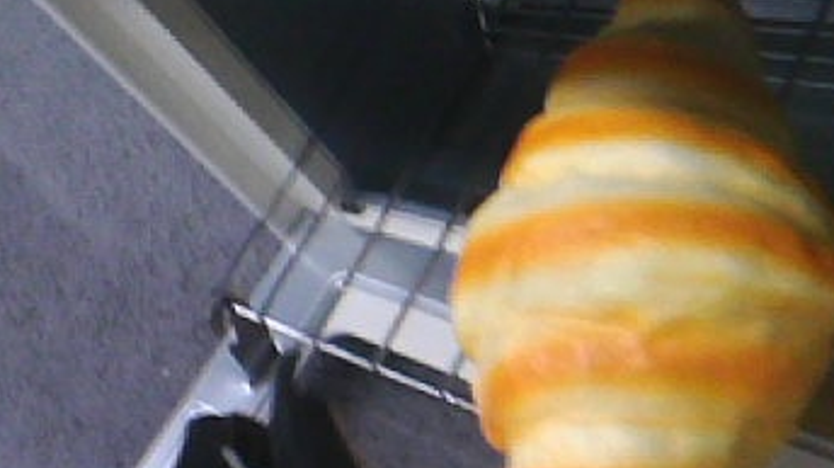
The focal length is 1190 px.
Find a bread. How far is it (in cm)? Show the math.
Pixel: (655, 289)
Edge pixels: (481, 207), (802, 406)
Size in the image = sqrt((802 - 481)^2 + (406 - 207)^2) = 378 px
True size ≈ 7.4 cm
Distance from the camera = focal length * true size / size in the image = 1190 * 7.4 / 378 = 23.3 cm
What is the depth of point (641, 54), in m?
0.26
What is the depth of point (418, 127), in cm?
39.5
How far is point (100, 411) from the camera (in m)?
0.47
